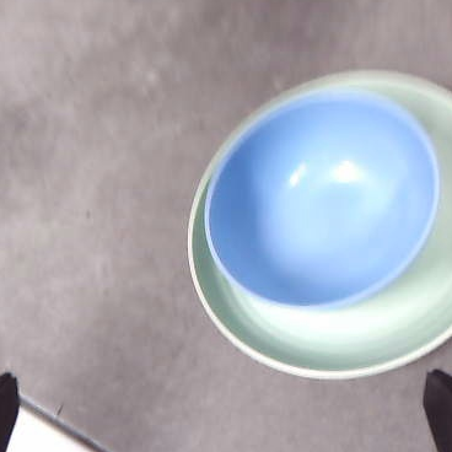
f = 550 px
Pushing the green plate at <371, 337> rightward: does that bring it nearer the image centre?
=> no
Is the right half of the image free of the part of the blue bowl at <322, 202>?
=> no
